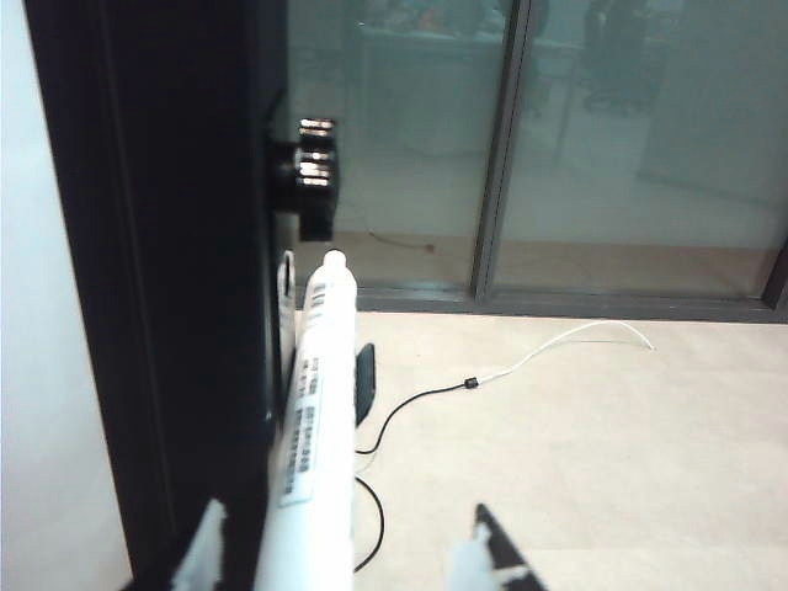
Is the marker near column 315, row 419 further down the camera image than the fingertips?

Nope.

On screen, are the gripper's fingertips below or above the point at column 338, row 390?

Below.

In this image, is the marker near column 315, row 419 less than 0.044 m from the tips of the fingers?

Yep.

